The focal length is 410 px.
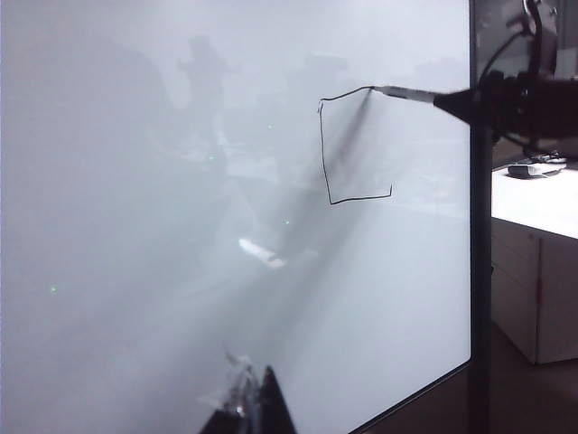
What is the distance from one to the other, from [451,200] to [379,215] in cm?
15.2

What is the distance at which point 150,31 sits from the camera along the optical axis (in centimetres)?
39.3

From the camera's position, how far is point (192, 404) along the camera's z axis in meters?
0.510

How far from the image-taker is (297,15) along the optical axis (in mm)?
469

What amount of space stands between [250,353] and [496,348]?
1745mm

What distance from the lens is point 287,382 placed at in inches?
22.84

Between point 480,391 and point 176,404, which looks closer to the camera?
point 176,404

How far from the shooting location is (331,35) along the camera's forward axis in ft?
1.629

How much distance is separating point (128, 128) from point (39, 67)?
0.086 meters

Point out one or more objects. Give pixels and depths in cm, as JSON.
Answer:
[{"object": "marker pen", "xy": [405, 93], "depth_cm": 57.1}, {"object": "white cabinet", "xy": [537, 272], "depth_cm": 161.3}]

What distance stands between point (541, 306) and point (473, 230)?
47.62 inches

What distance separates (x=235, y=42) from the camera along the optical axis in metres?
0.438

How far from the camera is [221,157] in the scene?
45.8 cm

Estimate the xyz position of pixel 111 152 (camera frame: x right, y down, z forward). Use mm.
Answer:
(-179, -64, 399)

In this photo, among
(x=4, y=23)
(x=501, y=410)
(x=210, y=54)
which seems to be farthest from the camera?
(x=501, y=410)

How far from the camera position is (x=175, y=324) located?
0.474 meters

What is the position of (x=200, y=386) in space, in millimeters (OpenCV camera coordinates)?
(-118, 208, 510)

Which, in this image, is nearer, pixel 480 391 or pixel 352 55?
pixel 352 55
